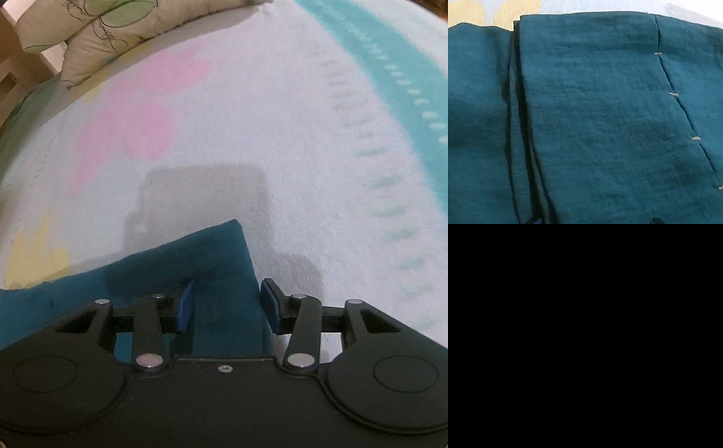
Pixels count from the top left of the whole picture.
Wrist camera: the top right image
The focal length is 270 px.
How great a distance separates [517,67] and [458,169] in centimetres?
8.1

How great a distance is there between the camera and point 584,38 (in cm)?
20.1

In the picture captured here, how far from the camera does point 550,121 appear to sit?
16.3cm

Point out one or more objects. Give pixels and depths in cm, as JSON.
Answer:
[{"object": "teal pants", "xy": [607, 139], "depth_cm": 16.0}]

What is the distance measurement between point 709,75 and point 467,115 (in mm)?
186

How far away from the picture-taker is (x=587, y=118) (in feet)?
0.546

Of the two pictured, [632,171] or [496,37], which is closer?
[632,171]

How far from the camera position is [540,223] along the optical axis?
12.2cm

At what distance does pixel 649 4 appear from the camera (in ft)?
1.094

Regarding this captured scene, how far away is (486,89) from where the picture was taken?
0.182 meters

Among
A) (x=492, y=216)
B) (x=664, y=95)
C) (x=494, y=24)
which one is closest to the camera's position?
(x=492, y=216)

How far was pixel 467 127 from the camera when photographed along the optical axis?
0.527 ft

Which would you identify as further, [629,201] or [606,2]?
[606,2]

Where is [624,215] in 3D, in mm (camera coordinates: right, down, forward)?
(20, 52, 129)

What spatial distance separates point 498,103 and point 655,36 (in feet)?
0.424

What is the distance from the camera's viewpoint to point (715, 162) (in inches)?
5.94

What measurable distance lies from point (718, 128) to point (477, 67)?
18.0 centimetres

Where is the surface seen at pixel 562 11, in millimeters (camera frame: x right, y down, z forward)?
(-27, -116, 296)
